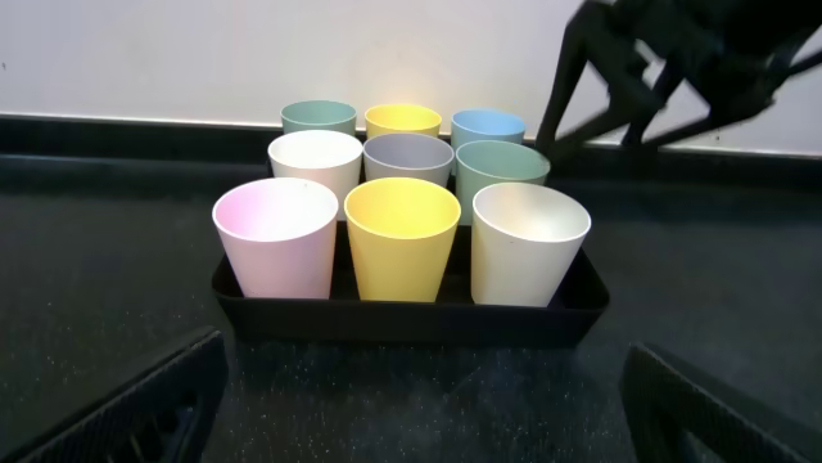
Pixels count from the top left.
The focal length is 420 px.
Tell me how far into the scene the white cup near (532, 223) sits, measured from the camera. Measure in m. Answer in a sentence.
In this image, the depth of the white cup near (532, 223) is roughly 0.313m.

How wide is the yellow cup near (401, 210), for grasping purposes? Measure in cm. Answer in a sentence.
The yellow cup near (401, 210) is roughly 6.6cm across.

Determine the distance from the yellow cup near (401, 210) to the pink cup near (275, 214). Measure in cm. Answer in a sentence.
Between the yellow cup near (401, 210) and the pink cup near (275, 214), the distance is 9.2cm.

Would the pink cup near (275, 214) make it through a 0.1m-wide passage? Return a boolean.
true

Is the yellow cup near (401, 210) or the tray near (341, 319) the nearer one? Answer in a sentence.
The yellow cup near (401, 210) and the tray near (341, 319) differ in depth, and the closer of them is the tray.

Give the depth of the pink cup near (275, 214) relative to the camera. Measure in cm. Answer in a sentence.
The pink cup near (275, 214) is at a depth of 29.4cm.

